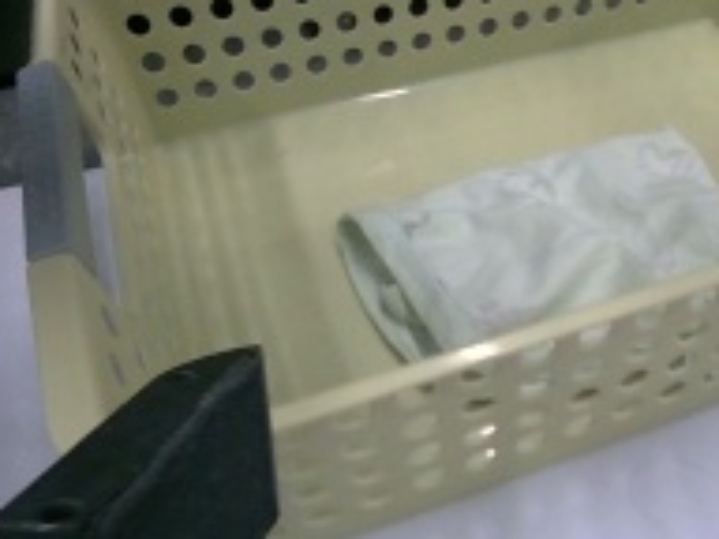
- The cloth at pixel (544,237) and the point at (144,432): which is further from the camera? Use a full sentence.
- Between the cloth at pixel (544,237) and the point at (144,432), the more distant from the lens is the cloth at pixel (544,237).
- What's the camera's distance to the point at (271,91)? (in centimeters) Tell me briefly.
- The depth of the point at (271,91) is 35.4 cm.
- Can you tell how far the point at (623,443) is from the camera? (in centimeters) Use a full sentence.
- From the viewpoint of this photo, the point at (623,443) is 24.0 cm away.
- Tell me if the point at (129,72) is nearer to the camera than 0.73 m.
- Yes
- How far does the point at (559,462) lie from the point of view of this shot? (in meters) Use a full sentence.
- Seen from the camera, the point at (559,462) lies at a depth of 0.239 m.
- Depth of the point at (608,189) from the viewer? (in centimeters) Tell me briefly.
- The depth of the point at (608,189) is 28.2 cm.
